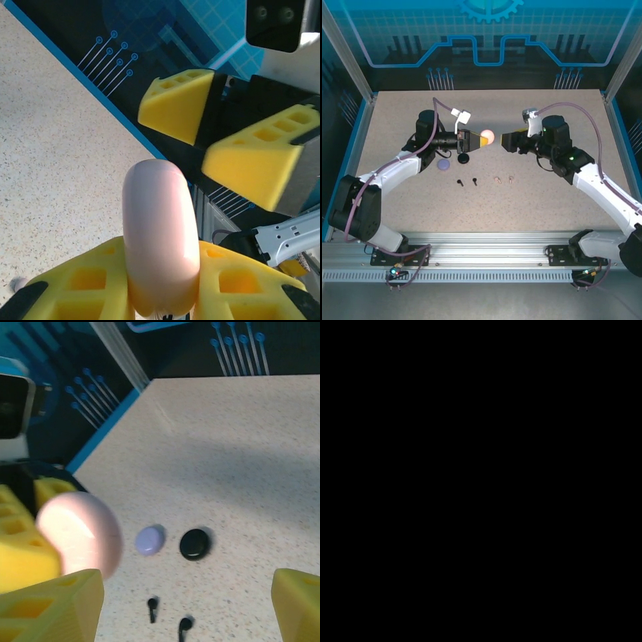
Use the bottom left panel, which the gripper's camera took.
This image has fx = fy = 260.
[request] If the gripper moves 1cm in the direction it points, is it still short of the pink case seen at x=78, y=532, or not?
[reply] Yes
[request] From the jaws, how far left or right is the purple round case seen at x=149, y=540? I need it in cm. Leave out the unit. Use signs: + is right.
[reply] -5.8
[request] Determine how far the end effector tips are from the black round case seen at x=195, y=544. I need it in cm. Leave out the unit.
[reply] 29.6
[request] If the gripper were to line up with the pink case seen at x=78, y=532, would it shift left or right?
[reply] left
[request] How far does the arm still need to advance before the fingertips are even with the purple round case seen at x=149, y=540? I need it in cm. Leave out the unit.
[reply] 27.2
